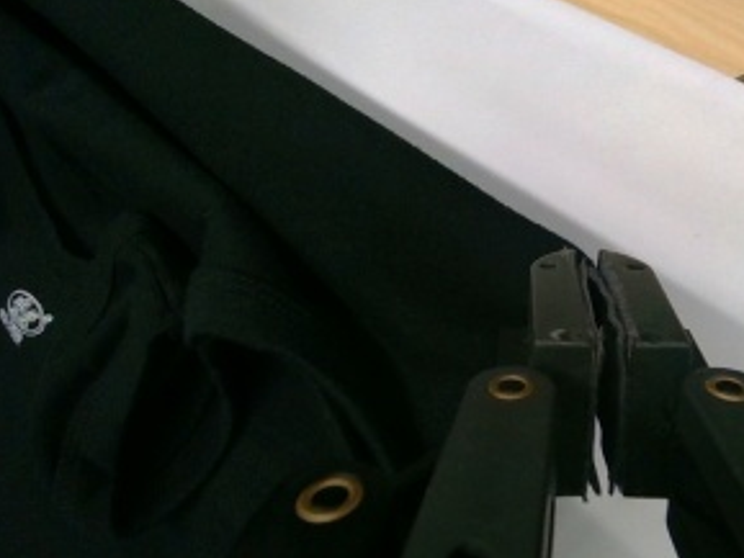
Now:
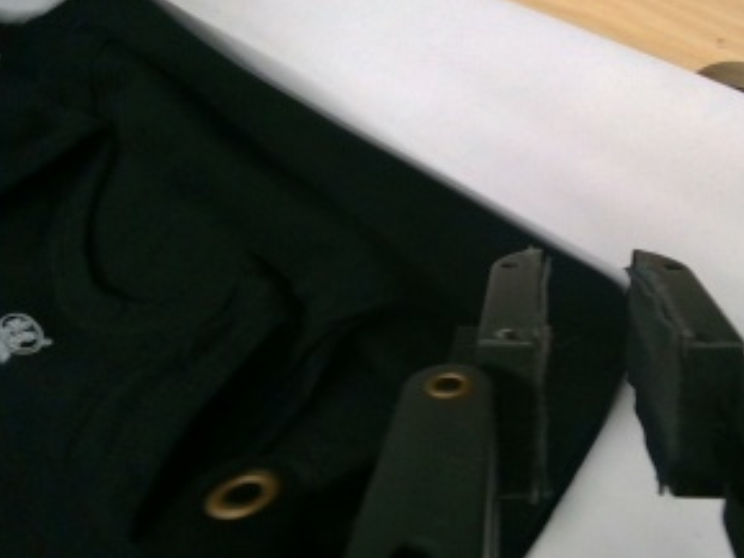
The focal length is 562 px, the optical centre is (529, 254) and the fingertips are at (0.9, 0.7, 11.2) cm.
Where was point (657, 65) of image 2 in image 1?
[698, 70]
